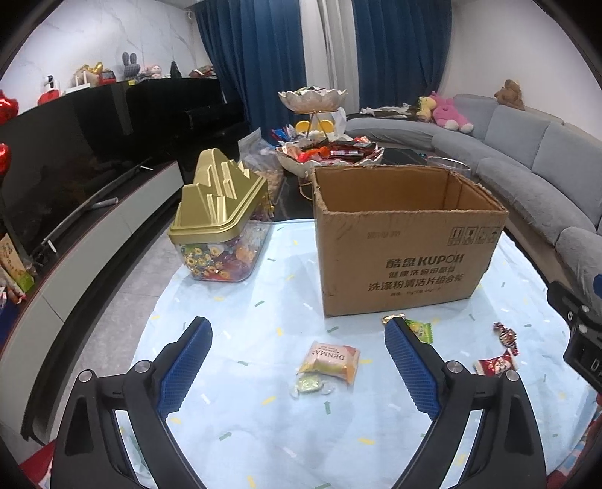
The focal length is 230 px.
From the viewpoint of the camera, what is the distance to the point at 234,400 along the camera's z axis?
0.694ft

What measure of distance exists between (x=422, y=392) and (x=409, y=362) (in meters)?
0.016

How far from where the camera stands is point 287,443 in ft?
0.564

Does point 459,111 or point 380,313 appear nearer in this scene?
point 380,313

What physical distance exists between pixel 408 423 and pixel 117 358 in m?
1.008

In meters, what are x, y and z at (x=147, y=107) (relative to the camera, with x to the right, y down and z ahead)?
(-1.112, -1.090, 1.170)

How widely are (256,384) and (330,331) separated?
110 mm

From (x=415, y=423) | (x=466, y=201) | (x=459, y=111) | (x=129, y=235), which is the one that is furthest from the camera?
(x=459, y=111)

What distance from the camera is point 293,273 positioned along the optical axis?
36.2 cm

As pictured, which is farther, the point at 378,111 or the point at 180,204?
the point at 378,111

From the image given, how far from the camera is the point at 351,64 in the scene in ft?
6.070

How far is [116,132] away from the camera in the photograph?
1043 millimetres

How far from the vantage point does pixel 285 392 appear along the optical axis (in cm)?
21.8

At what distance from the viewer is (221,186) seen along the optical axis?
0.329 m

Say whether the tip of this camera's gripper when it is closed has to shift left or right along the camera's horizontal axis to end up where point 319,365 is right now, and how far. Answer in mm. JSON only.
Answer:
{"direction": "right", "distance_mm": 22}

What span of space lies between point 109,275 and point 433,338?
1316 mm

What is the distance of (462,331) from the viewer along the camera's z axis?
240mm

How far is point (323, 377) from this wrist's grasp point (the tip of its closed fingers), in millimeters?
140

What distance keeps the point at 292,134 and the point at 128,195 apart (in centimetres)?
96.1

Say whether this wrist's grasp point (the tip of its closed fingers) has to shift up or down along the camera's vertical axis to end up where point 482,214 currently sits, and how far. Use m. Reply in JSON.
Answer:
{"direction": "up", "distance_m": 0.079}

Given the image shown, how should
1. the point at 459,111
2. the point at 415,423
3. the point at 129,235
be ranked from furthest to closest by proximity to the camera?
the point at 459,111, the point at 129,235, the point at 415,423

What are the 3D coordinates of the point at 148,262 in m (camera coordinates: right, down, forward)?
(-0.862, 0.040, 1.136)

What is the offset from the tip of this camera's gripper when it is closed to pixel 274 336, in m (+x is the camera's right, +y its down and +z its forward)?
(-0.029, 0.066, 0.147)

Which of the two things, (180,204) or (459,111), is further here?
(459,111)

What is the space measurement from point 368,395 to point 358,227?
17.5 centimetres

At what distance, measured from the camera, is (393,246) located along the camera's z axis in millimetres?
215

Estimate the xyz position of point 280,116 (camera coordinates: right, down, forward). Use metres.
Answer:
(-0.199, -1.525, 2.202)
